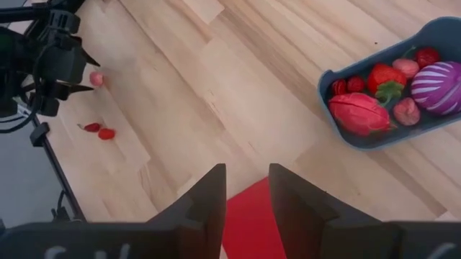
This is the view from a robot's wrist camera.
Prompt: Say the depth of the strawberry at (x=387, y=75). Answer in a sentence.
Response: From the lens, the strawberry at (x=387, y=75) is about 268mm away.

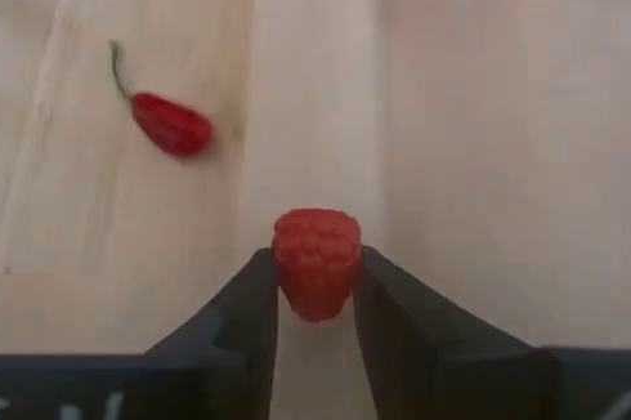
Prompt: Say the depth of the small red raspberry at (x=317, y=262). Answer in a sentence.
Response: From the lens, the small red raspberry at (x=317, y=262) is about 91mm away.

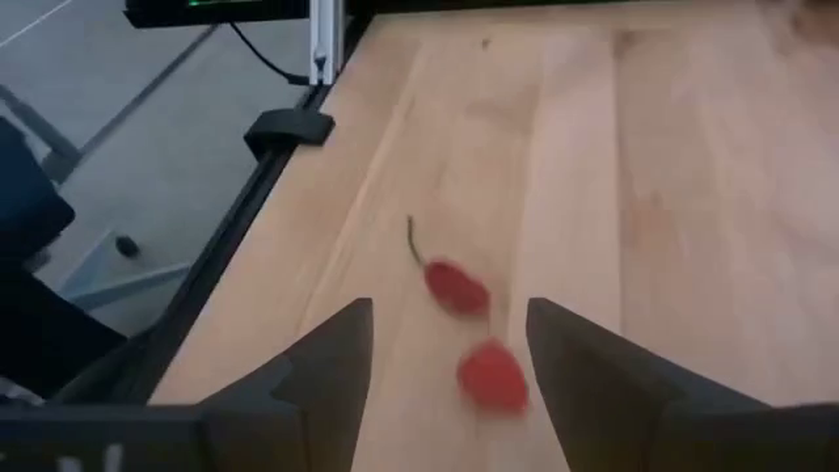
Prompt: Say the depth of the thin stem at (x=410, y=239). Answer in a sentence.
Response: From the lens, the thin stem at (x=410, y=239) is about 219mm away.

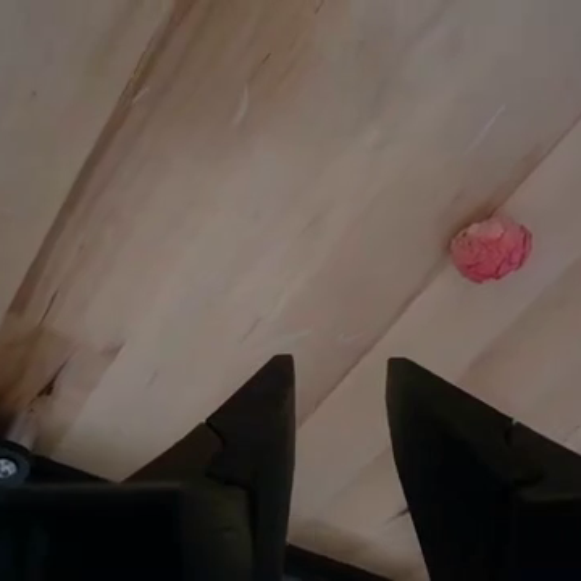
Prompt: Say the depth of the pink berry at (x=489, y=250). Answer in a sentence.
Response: From the lens, the pink berry at (x=489, y=250) is about 194mm away.

